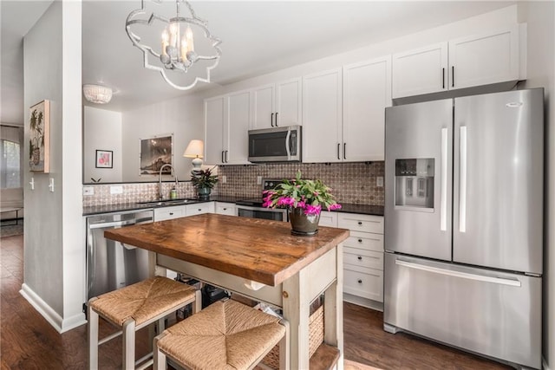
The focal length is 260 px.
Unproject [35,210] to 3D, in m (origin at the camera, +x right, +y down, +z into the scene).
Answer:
(-2.30, 0.24, 2.50)

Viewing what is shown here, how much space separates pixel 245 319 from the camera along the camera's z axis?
119 cm

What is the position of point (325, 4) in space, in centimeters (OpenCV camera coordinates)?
(40, -151, 221)

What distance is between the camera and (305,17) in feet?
7.85

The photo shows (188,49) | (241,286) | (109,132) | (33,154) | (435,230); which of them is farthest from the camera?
(109,132)

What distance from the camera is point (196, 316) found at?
3.95ft

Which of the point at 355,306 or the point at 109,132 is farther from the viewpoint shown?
the point at 109,132

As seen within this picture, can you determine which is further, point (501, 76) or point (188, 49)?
point (501, 76)

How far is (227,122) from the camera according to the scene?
151 inches

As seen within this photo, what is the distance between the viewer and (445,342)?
191 cm

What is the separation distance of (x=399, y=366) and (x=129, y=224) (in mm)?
2537

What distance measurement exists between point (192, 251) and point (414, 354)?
1.78 m

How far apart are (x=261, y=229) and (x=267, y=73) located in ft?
9.07

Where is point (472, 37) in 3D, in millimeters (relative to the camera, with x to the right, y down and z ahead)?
(1670, -1264, 2264)

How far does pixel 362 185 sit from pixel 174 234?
7.46ft

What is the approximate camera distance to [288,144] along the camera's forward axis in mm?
3164

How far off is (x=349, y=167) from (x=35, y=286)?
3.48 m

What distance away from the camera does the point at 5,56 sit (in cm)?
310

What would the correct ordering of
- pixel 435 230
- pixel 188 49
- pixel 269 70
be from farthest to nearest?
pixel 269 70
pixel 435 230
pixel 188 49

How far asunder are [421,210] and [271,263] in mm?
1497

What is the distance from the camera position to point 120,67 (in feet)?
11.6

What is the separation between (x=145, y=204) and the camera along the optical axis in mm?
2992

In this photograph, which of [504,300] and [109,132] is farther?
[109,132]
